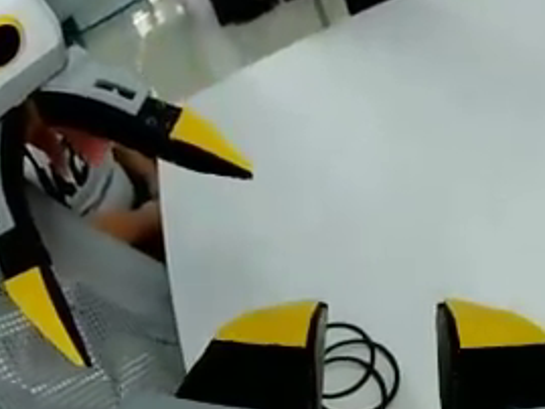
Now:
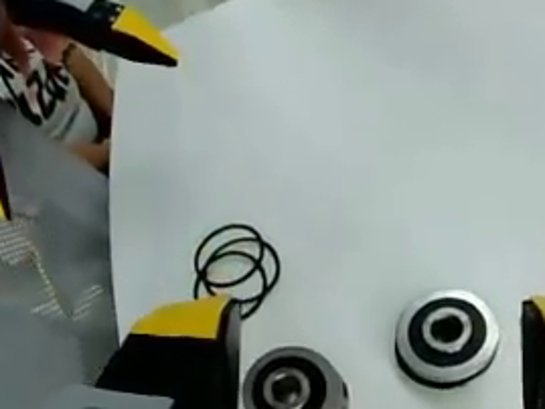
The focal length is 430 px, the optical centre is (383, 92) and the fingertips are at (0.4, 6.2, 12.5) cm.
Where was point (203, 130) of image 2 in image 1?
[269, 209]
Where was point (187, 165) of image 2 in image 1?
[251, 246]
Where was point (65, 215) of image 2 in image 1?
[112, 303]
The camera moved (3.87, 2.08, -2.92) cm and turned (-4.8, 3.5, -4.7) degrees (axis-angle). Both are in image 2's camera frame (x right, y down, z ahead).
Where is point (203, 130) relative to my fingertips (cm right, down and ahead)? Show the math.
Same point in image 1: (269, 209)
Lens distortion: too large to triangulate
Depth ≈ 32.2 cm
Right of the camera ≈ -14.4 cm
Down from the camera ≈ 3.0 cm
From the fingertips = (right, down, depth) − fingertips = (-14.4, 3.0, 32.2) − (0.4, 6.2, 12.5) = (-14.8, -3.2, 19.7) cm
Is that point where the fingertips would close? no
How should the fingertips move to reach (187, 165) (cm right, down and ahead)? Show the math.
Same point in image 1: (251, 246)
Lens distortion: too large to triangulate
Depth ≈ 28.9 cm
Right of the camera ≈ -14.4 cm
Down from the camera ≈ 5.3 cm
From the fingertips = (right, down, depth) − fingertips = (-14.4, 5.3, 28.9) − (0.4, 6.2, 12.5) = (-14.8, -0.9, 16.4) cm
Is that point where the fingertips would close? no
